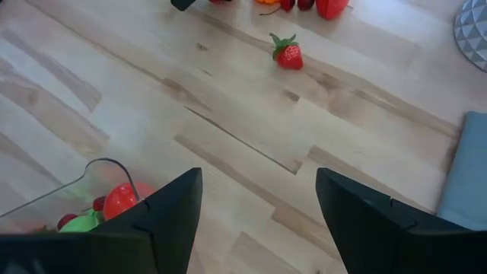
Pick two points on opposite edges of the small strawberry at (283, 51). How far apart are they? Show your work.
Actual span ≈ 3.2 cm
Edges: (273, 53), (300, 49)
Span in pixels = √((300 - 273)² + (53 - 49)²) = 27 px
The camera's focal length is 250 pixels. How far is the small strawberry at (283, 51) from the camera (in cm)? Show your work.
Depth = focal length · actual span / span in pixels = 250 · 3.2 / 27 = 29.6 cm
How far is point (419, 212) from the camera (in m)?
0.07
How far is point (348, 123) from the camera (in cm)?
29.8
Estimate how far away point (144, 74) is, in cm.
35.2
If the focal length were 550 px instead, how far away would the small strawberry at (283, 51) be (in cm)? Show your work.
Depth = focal length · actual span / span in pixels = 550 · 3.2 / 27 = 65.2 cm
